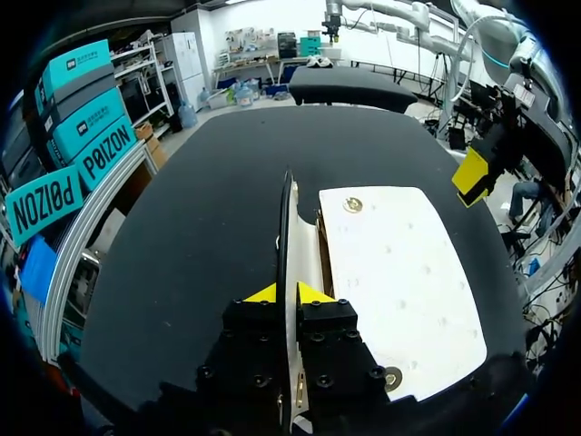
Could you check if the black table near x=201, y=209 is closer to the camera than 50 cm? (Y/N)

Y

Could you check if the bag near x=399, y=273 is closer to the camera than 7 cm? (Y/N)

N

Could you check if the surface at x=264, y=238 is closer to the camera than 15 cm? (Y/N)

N

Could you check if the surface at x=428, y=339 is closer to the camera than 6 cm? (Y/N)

N

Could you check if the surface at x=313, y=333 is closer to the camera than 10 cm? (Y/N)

Y

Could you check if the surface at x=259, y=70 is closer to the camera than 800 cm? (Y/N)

Y

